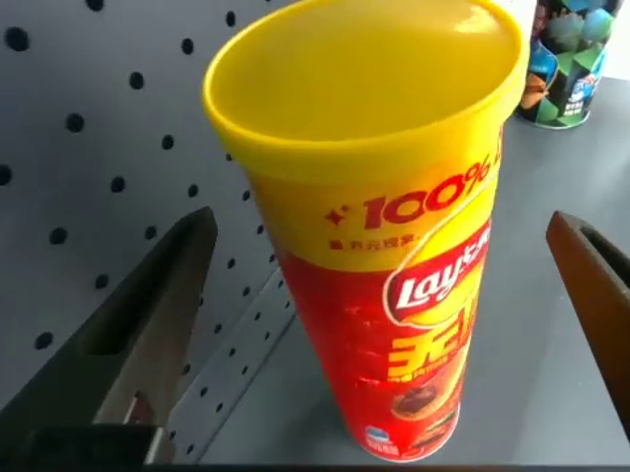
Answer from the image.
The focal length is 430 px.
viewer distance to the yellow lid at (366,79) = 86 mm
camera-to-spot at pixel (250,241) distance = 233 mm
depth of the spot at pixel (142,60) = 153 mm
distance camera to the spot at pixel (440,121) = 73 mm
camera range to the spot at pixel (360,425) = 188 mm
